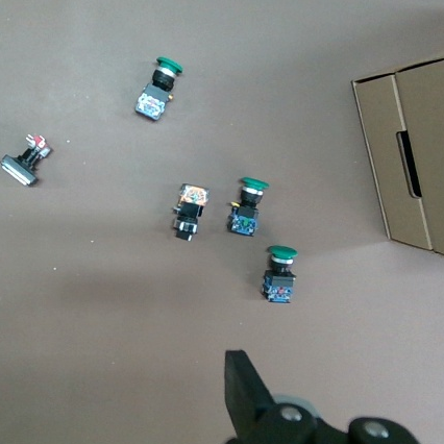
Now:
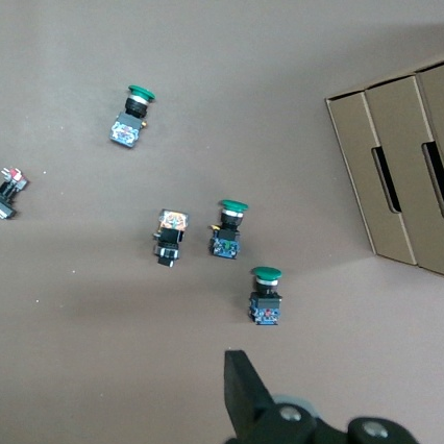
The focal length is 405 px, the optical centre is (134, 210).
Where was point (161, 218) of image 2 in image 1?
[181, 192]
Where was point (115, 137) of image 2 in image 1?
[141, 108]
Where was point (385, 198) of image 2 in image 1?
[405, 183]
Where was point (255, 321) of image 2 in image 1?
[268, 298]
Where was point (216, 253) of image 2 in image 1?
[234, 230]
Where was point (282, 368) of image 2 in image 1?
[291, 345]
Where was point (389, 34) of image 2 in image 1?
[421, 18]
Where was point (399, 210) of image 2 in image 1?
[420, 195]
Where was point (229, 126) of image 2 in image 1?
[254, 104]
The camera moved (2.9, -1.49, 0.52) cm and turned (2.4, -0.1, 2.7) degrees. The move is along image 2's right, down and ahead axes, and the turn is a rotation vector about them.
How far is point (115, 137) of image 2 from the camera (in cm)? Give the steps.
In image 1: (141, 108)
Lens distortion: small
Corrected for the turn = (141, 108) rotated by (-2.4, 0.1, -2.7) degrees = (137, 126)
Shift in x = 137 − 115 = 22 px
Pixels from centre = 137 − 134 = 3 px
Depth = (focal length × move right − pixels from centre × move ahead) / shift = (405 × 2.9 − 3 × 0.52) / 22 = (1174.5 − 1.56) / 22 = 1172.94 / 22 = 53.3 cm
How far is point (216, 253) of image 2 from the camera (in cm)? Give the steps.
In image 1: (234, 230)
Lens distortion: small
Corrected for the turn = (234, 230) rotated by (-2.4, 0.1, -2.7) degrees = (236, 242)
Shift in x = 236 − 216 = 20 px
Pixels from centre = 236 − 134 = 102 px
Depth = (focal length × move right − pixels from centre × move ahead) / shift = (405 × 2.9 − 102 × 0.52) / 20 = (1174.5 − 53.04) / 20 = 1121.46 / 20 = 56.1 cm
